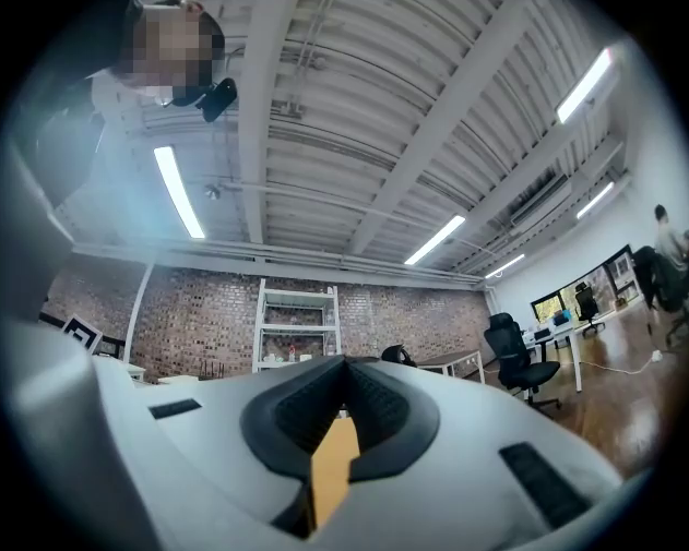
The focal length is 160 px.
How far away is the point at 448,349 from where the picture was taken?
320.2 centimetres

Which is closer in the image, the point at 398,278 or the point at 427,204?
the point at 427,204

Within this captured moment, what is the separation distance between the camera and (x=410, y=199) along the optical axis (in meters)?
2.156

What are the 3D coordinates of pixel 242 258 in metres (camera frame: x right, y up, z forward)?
(-1.776, 0.300, 2.621)

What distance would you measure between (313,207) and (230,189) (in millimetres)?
1151

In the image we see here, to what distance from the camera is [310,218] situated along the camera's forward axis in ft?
7.786

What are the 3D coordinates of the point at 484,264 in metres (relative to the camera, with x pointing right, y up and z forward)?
(3.869, 0.284, 3.776)

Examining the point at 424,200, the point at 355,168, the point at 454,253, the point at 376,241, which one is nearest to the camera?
the point at 355,168

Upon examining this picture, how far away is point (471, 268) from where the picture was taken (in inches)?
151.84

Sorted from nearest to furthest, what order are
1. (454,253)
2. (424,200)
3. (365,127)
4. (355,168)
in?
(365,127) < (355,168) < (424,200) < (454,253)

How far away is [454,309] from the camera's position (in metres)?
3.877

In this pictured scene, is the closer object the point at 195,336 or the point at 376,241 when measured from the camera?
the point at 195,336

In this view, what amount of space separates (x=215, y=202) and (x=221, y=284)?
1.257m

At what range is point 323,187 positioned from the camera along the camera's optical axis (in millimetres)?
1913

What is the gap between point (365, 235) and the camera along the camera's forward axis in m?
2.395

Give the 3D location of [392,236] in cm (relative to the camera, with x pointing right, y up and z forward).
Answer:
(87.6, 71.6, 290.2)

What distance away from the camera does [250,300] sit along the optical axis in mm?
2357

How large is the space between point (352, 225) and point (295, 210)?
91.2 cm

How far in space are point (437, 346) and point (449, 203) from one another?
284.2 cm

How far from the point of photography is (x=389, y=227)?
268.6cm

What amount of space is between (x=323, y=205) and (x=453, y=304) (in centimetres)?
406.4

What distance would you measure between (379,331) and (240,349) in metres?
2.248

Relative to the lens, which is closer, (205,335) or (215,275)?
(205,335)
